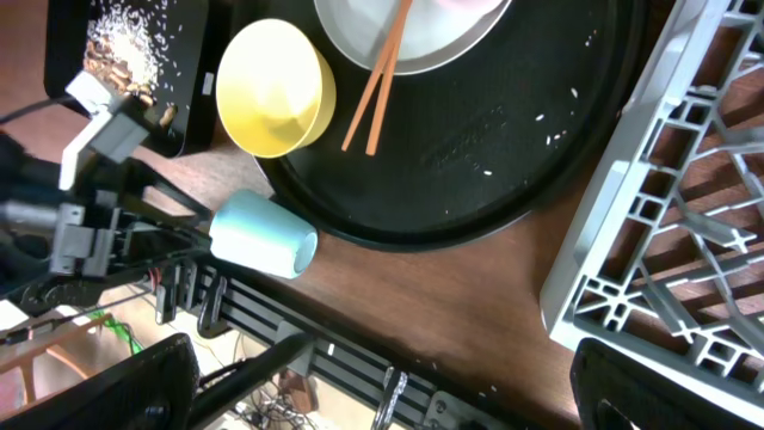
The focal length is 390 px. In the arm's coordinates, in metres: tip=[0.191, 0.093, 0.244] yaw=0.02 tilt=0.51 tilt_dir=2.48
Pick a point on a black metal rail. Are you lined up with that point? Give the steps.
Black metal rail: at (359, 373)
Where the gripper would land: (498, 228)
Offset right in the image ~ -0.126 m
Offset up in the image ~ -0.154 m
Image right, in the arm's axes = (cos(yaw), sin(yaw)) = (cos(0.02), sin(0.02)) = (1.000, 0.020)
Image up, in the arm's axes = (-sin(yaw), cos(yaw)) = (-0.020, 1.000)
Move = offset right * image right + offset up * image up = -0.126 * (1.000, 0.020) + (-0.154) * (-0.020, 1.000) = (-0.123, -0.157) m
Goal = tip + move = (0.191, 0.093) + (-0.123, -0.157) = (0.068, -0.064) m
Distance to move = sqrt((-0.123)**2 + (-0.157)**2) = 0.199 m
Lined up (within 0.02 m)? 0.199 >= 0.02, so no
